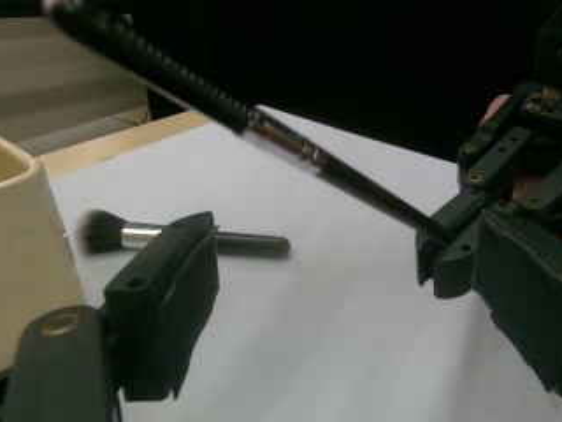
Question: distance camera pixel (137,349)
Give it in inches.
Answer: 2.7 in.

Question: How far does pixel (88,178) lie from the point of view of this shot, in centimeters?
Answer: 39.7 cm.

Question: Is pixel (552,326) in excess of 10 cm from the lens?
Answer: No.

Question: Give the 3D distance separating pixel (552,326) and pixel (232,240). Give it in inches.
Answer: 9.9 in.

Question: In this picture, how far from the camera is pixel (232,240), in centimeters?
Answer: 30.2 cm.

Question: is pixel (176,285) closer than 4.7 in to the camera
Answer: Yes.

